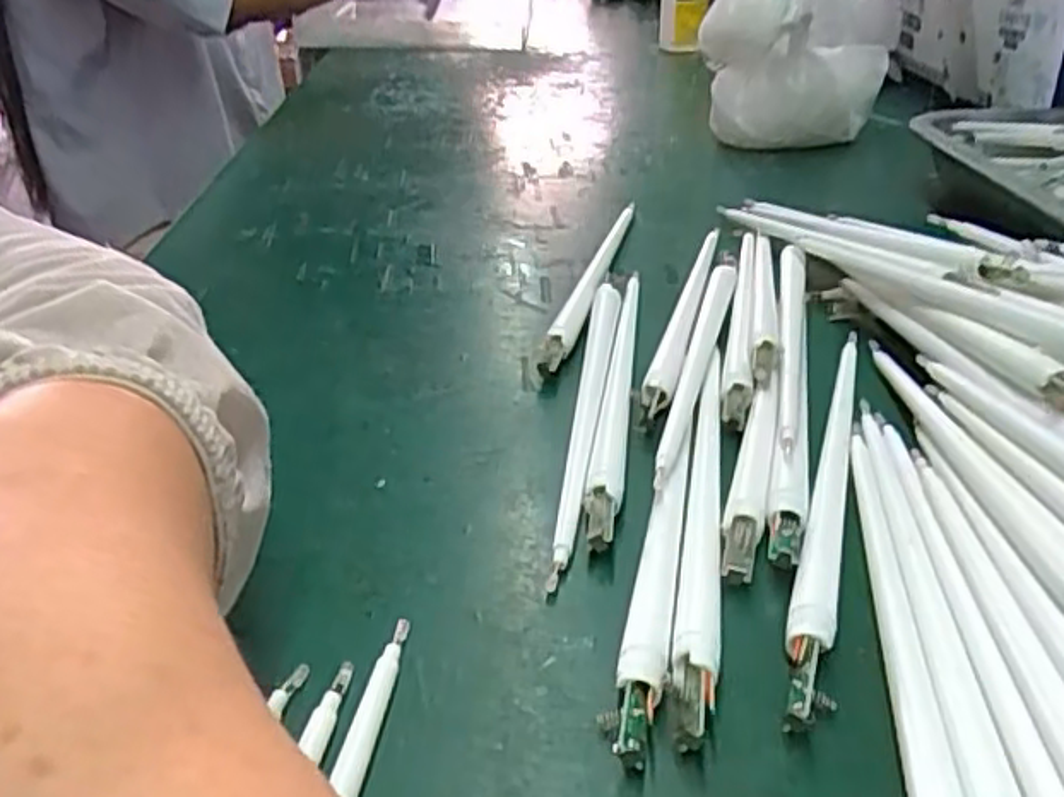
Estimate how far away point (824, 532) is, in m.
0.291
